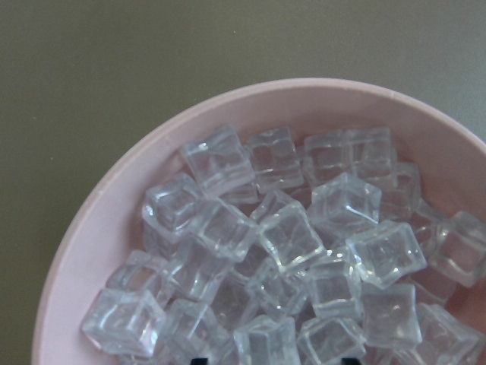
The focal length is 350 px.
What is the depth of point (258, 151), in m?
0.16
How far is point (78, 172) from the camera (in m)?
0.22
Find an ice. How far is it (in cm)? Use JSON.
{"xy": [124, 322], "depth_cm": 15.6}
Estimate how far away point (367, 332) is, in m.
0.16
